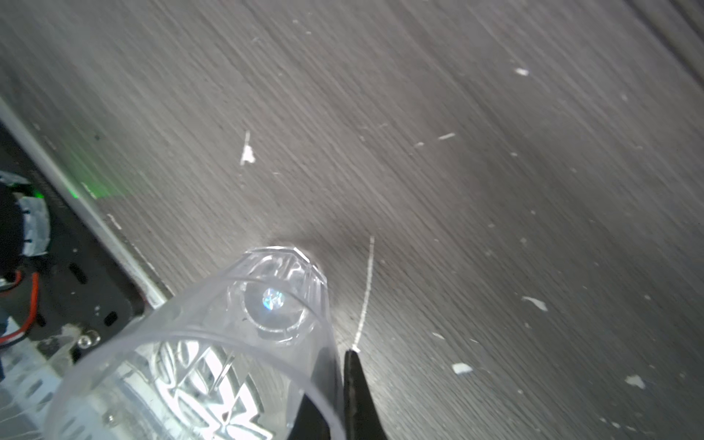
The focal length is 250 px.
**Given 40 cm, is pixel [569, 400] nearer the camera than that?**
Yes.

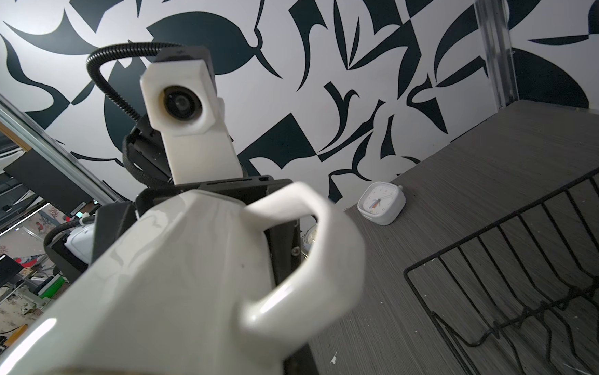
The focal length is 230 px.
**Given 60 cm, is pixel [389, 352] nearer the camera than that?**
Yes.

